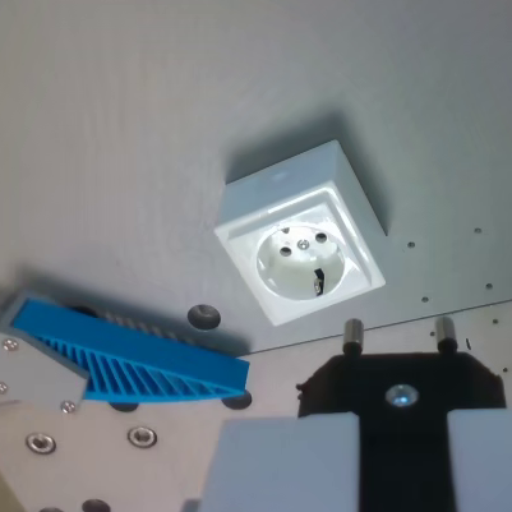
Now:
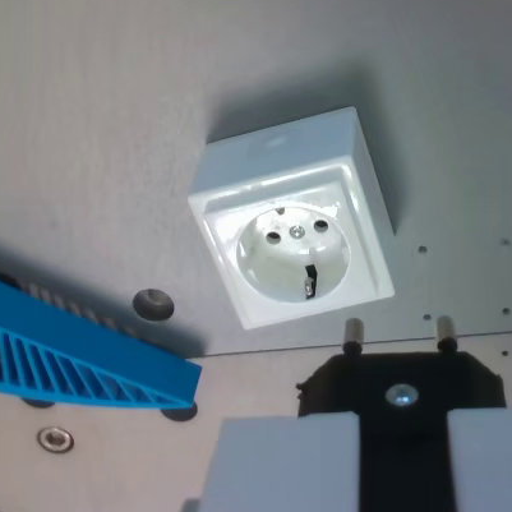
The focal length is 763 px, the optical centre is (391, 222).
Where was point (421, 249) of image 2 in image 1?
[410, 244]
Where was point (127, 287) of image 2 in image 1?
[181, 306]
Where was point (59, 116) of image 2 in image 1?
[110, 179]
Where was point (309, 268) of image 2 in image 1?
[317, 272]
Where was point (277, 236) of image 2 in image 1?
[288, 250]
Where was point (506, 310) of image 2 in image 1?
[488, 286]
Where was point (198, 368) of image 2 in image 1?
[246, 363]
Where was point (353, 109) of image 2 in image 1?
[335, 141]
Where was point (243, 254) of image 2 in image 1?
[263, 268]
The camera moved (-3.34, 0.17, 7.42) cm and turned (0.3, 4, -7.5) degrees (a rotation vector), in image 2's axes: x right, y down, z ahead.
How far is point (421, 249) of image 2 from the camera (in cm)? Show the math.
Same point in image 1: (410, 244)
Lens distortion: small
Without the rotation = (410, 244) rotated by (-0.3, -4, 7.5) degrees = (354, 247)
Parallax in x = 354 − 421 = -67 px
Pixels from centre = 354 − 391 = -37 px
Depth = (focal length × move right − pixels from centre × move ahead) ÷ parallax = (763 × (-3.34) − (-37) × 7.42) ÷ (-67) = (-2548.42 − (-274.54)) ÷ (-67) = -2273.88 ÷ (-67) = 33.9 cm
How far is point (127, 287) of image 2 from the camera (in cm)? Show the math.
Same point in image 1: (181, 306)
Lens distortion: small
Without the rotation = (181, 306) rotated by (-0.3, -4, 7.5) degrees = (113, 280)
Parallax in x = 113 − 127 = -14 px
Pixels from centre = 113 − 391 = -278 px
Depth = (focal length × move right − pixels from centre × move ahead) ÷ parallax = (763 × (-3.34) − (-278) × 7.42) ÷ (-14) = (-2548.42 − (-2062.76)) ÷ (-14) = -485.66 ÷ (-14) = 34.7 cm
